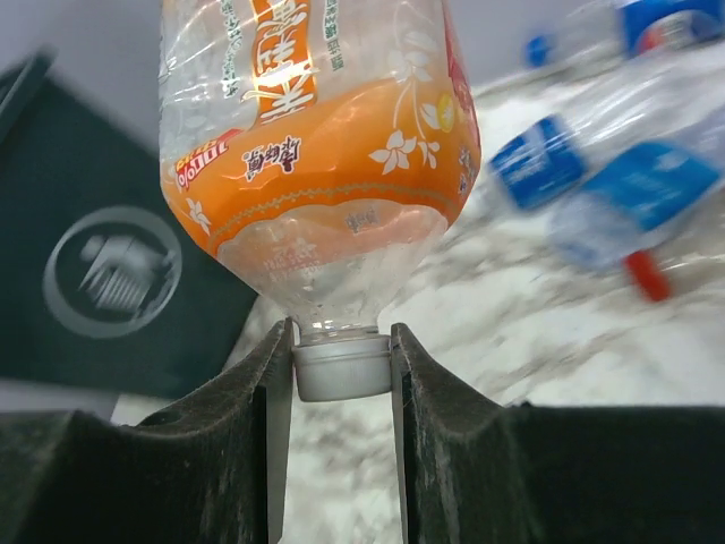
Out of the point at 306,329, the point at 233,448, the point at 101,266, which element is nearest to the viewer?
the point at 233,448

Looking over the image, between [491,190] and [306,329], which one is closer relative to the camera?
[306,329]

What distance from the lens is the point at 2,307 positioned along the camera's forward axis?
1.301 feet

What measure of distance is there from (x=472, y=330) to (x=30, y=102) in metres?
0.44

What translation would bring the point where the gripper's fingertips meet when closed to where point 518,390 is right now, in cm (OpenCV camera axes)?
(13.5, 7.8, 22.6)

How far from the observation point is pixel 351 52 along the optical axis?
117 millimetres

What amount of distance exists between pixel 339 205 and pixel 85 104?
415mm

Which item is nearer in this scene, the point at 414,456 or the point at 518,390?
the point at 414,456

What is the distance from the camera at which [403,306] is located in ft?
1.57

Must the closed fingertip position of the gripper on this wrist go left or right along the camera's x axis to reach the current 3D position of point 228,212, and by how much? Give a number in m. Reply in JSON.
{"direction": "left", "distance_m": 0.033}

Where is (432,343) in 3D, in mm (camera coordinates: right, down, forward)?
(65, 68, 441)

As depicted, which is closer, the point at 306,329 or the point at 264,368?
the point at 264,368

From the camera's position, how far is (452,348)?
42.5 centimetres

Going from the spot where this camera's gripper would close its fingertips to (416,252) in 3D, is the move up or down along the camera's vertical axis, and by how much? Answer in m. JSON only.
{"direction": "up", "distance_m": 0.027}

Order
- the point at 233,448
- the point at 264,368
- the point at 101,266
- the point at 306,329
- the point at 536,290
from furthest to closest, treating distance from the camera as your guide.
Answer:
the point at 101,266
the point at 536,290
the point at 306,329
the point at 264,368
the point at 233,448

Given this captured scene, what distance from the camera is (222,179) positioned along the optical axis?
124 mm

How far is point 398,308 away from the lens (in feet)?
1.58

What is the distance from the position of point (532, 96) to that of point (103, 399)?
805 mm

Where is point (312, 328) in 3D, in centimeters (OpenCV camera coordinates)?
(-1.7, 1.6, 13.8)

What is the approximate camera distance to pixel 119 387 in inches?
19.57

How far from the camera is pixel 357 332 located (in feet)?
0.45

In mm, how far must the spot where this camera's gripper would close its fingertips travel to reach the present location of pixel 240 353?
488

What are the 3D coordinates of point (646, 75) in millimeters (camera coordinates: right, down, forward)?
(269, -192, 421)

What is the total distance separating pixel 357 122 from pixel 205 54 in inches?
2.07

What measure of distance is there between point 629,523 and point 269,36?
0.13 metres

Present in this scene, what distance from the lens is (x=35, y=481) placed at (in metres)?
0.04

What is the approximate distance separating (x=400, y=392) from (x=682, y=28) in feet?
1.50
